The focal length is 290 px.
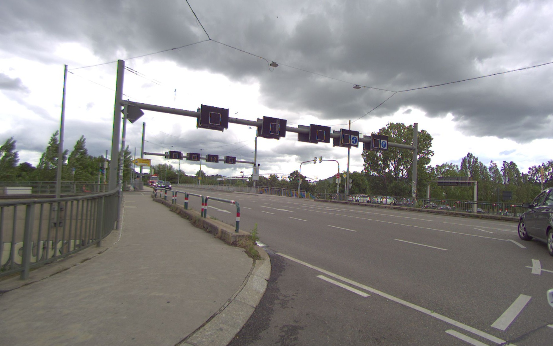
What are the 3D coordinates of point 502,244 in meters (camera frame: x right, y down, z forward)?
(5.68, 1.73, 7.31)

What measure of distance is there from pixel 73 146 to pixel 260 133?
30028mm

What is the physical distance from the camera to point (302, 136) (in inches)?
889

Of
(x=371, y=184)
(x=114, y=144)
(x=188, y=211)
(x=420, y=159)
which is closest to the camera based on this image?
(x=188, y=211)

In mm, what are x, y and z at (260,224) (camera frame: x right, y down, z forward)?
(-535, 1684, 9881)

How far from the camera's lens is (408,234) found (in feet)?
28.1

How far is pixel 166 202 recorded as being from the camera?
16.1 meters

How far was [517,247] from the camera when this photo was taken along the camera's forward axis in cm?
705

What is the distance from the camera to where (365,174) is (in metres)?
76.3

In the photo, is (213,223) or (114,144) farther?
(114,144)

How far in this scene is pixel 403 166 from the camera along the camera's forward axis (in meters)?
78.1

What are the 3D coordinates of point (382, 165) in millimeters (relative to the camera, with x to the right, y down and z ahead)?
(25859, -1728, 71328)

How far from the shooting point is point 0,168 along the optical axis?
33.8 m

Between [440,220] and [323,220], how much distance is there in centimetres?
573

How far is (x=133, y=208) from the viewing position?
12.6m

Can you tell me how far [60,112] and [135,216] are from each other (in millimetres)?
23918

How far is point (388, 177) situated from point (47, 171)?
67.8 meters

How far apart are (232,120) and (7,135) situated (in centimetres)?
3300

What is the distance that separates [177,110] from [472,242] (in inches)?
635

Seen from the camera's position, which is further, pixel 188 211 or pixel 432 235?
pixel 188 211

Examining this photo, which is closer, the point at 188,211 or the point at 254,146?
the point at 188,211

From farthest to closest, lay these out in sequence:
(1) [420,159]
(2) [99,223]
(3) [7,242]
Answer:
1. (1) [420,159]
2. (3) [7,242]
3. (2) [99,223]

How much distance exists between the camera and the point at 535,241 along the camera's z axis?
8.04 m
